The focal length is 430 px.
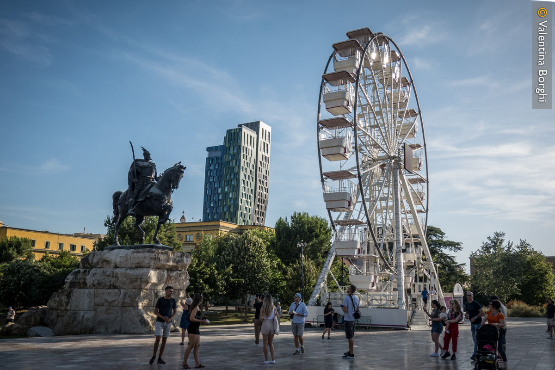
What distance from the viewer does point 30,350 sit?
37.6ft

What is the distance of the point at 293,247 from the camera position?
157 feet

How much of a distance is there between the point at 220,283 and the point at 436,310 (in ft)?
82.3

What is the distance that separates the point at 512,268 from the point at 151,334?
38008 mm

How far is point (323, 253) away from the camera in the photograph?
4844 cm

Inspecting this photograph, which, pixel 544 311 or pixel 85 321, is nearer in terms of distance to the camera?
pixel 85 321

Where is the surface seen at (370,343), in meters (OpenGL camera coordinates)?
(3.38, -5.75, -15.42)

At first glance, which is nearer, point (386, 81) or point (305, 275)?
point (386, 81)

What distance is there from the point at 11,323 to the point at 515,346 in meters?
19.2

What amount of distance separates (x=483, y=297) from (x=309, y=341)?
119 ft

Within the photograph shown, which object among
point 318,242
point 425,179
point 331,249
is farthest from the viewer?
point 318,242

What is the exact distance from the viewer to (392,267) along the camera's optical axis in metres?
30.0

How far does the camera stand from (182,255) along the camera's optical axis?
60.8 feet

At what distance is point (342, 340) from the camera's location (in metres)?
16.2

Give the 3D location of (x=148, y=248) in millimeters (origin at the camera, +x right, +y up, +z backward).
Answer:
(-5307, -2611, -17453)

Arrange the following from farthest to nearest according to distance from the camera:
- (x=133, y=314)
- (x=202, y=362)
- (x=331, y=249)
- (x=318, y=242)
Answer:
(x=318, y=242) > (x=331, y=249) > (x=133, y=314) > (x=202, y=362)

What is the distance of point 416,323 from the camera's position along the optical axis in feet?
85.5

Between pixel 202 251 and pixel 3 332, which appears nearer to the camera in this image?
pixel 3 332

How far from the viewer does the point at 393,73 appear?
3144 cm

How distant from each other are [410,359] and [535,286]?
45.2 meters

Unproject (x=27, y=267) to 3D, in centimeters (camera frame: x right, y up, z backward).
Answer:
(-2128, -701, -3612)

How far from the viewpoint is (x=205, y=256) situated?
46688 mm

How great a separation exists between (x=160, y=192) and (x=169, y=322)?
9.59 m
